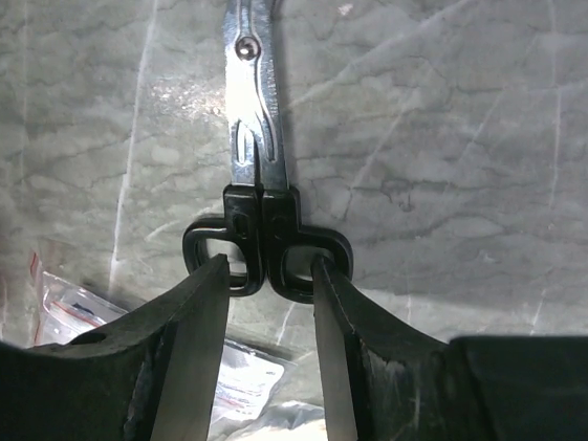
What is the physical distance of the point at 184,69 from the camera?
122mm

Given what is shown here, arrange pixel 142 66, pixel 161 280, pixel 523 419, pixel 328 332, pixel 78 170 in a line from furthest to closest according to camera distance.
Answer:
pixel 161 280, pixel 78 170, pixel 142 66, pixel 328 332, pixel 523 419

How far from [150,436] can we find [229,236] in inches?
3.27

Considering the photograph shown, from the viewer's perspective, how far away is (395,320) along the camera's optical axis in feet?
0.294

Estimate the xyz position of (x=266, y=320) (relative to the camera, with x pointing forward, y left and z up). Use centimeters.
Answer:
(17.2, 1.1, -4.1)

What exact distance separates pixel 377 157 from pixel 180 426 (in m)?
0.088

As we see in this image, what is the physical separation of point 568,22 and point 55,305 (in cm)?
19.5

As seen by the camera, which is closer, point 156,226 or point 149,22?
point 149,22

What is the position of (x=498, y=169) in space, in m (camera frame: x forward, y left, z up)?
(0.120, -0.059, 0.015)

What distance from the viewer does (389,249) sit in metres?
0.142

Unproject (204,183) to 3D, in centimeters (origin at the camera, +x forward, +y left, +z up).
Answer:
(14.2, 3.1, 1.3)

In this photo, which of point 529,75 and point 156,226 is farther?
point 156,226

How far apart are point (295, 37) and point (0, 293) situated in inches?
7.52

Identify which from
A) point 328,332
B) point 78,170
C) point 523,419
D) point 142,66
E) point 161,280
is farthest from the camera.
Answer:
point 161,280

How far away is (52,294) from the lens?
16.4cm

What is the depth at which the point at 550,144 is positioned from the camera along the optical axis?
113 mm

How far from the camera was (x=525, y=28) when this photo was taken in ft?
0.329

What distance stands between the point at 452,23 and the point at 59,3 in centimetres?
11.2

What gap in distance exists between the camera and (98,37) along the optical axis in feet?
0.399

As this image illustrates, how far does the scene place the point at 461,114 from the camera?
0.373 ft

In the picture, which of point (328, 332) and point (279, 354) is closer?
point (328, 332)

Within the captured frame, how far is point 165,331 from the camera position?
80 mm

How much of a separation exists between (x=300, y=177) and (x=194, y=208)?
0.138 feet
